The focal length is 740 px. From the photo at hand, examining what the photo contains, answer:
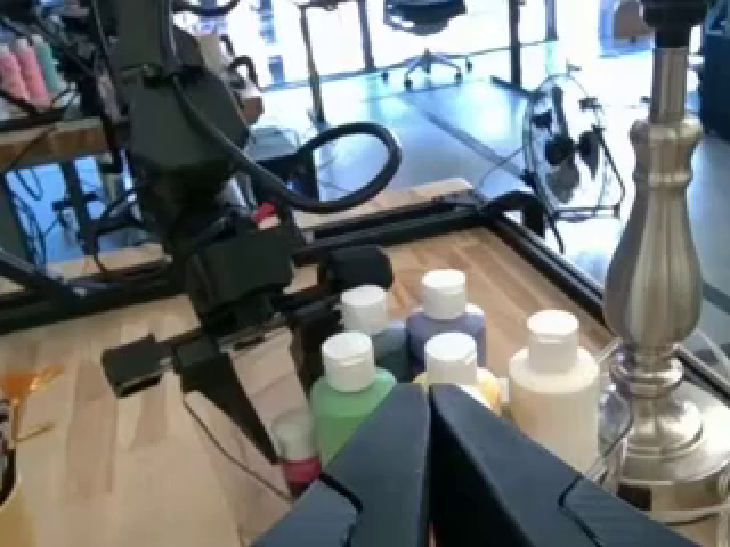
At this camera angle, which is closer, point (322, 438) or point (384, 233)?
point (322, 438)

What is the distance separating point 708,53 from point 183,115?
343.5cm

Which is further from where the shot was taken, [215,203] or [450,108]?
[450,108]

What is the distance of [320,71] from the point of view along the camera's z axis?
4.607 metres

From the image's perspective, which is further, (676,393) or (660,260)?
(676,393)

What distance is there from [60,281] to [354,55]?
4039 millimetres

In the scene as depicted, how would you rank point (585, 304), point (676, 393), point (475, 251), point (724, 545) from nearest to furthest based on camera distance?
point (724, 545) → point (676, 393) → point (585, 304) → point (475, 251)

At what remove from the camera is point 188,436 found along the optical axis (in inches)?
24.37

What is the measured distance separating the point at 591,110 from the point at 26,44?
189.6 cm

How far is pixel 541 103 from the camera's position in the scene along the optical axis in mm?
2704

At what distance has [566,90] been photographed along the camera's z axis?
265.3cm

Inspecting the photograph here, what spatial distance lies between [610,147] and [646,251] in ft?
8.299

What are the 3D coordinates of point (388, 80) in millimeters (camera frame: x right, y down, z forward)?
(159, -1272, 4968)

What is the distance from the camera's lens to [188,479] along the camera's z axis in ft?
1.859

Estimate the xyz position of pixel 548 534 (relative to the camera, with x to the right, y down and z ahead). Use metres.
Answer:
(0.016, 0.023, 0.064)

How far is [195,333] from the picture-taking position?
43.7 centimetres

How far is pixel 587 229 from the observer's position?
261.8 centimetres

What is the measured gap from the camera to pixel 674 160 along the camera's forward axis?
0.418 metres

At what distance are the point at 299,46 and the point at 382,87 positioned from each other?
75.9 centimetres

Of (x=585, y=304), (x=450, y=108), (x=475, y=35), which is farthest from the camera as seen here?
(x=475, y=35)

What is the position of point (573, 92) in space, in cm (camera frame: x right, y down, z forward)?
(75.1, -65.1, 268.9)

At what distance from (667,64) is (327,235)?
0.580 meters

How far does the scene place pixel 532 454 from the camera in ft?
0.264
